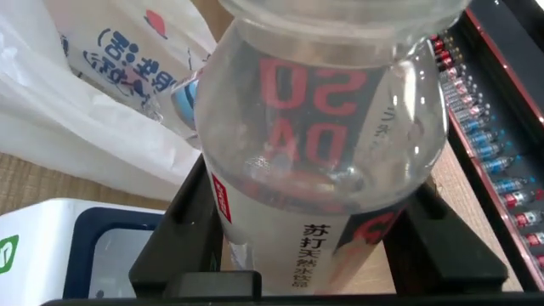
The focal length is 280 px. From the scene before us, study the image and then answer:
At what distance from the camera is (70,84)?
144 millimetres

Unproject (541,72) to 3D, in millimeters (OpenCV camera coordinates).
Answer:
(1650, -485, 1675)

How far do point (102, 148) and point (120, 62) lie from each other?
0.463 feet

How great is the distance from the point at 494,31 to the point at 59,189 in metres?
2.471

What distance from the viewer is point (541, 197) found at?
1.460 meters

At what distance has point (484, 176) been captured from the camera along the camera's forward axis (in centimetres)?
158.5

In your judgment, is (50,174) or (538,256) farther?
(538,256)

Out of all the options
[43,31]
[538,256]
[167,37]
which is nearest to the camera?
[43,31]

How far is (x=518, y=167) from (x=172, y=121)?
6.390 feet

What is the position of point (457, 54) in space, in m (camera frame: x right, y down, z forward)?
(1.263, -0.659, 1.858)

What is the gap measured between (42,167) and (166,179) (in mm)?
83

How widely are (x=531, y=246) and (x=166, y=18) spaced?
6.384 ft

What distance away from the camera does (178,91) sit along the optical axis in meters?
0.272

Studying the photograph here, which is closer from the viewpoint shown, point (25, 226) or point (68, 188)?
point (25, 226)

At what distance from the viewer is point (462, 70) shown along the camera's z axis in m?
1.813

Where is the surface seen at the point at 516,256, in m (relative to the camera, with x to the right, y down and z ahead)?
(1.281, 0.544, 1.433)

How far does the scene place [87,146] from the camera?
0.580 feet

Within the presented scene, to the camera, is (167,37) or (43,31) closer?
(43,31)

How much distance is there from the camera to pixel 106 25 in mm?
254

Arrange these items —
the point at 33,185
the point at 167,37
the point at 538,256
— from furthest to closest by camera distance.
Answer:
the point at 538,256 → the point at 167,37 → the point at 33,185

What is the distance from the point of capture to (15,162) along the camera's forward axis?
181 millimetres

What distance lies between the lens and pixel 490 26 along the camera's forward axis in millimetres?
1852

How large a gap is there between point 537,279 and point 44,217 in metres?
2.008
